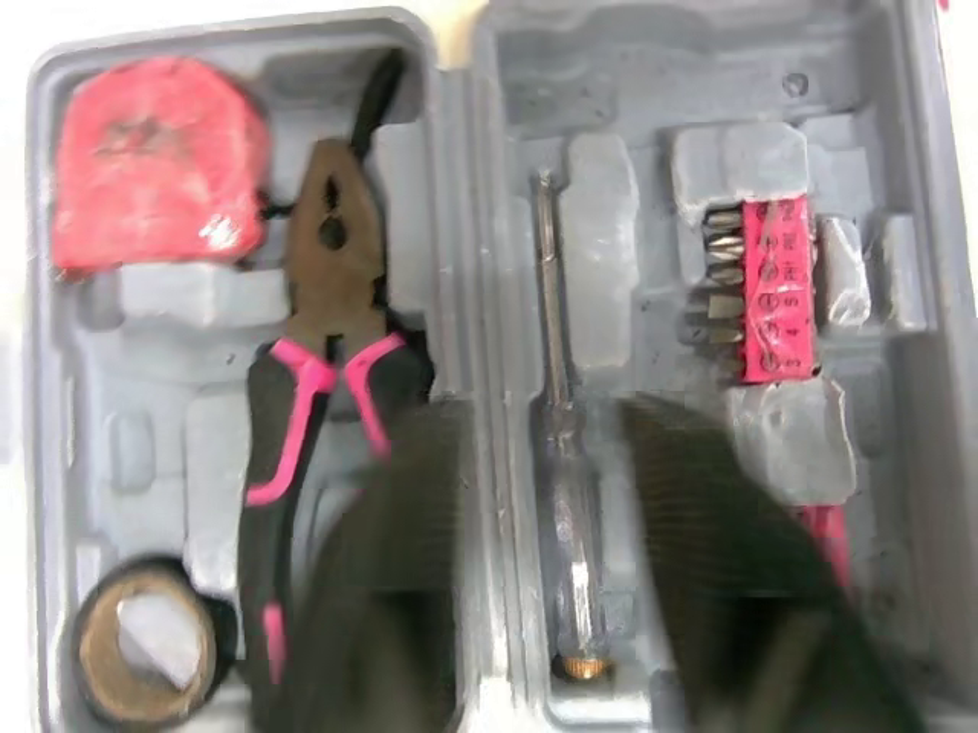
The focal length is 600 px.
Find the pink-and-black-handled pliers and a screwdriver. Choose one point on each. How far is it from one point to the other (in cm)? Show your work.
Pink-and-black-handled pliers: pixel (333, 251), depth ≈ 16.1 cm
Screwdriver: pixel (582, 634), depth ≈ 15.6 cm
Offset in the image plane ≈ 12.1 cm
Depth offset = 16.1 - 15.6 = 0.5 cm
Straight-line distance = √(offset in the image plane² + depth offset²) = √(12.1² + 0.5²) = 12.1 cm
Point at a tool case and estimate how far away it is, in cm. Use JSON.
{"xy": [667, 110], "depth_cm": 17.0}
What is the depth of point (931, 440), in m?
0.153
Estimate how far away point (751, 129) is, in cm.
15.8
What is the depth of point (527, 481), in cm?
15.6
